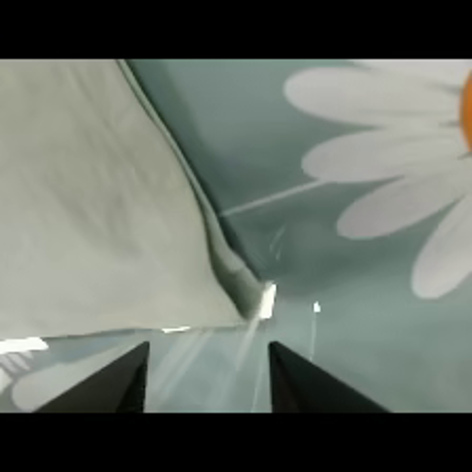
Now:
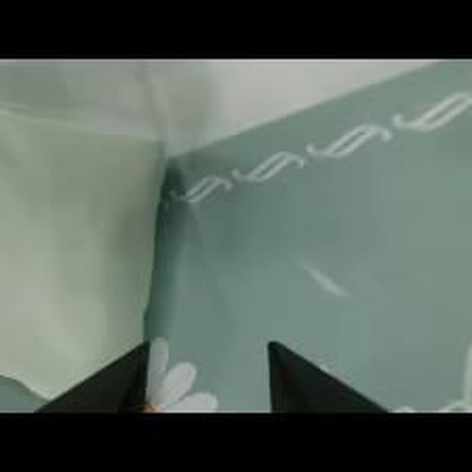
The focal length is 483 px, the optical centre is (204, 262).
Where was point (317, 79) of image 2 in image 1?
out of view
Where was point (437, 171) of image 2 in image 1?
out of view
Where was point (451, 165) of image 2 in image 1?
out of view
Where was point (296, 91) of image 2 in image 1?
out of view
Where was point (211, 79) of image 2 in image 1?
out of view
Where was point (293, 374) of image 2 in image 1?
on the gripper
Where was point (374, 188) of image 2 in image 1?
out of view
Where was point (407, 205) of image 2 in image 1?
out of view
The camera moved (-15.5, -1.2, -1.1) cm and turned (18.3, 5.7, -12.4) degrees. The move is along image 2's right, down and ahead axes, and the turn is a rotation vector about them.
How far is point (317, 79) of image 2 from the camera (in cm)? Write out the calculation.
Match in image 1: out of view, so can't triangulate
Depth ~ 20.1 cm
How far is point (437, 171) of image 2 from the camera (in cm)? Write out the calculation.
Match in image 1: out of view, so can't triangulate
Depth ~ 18.5 cm
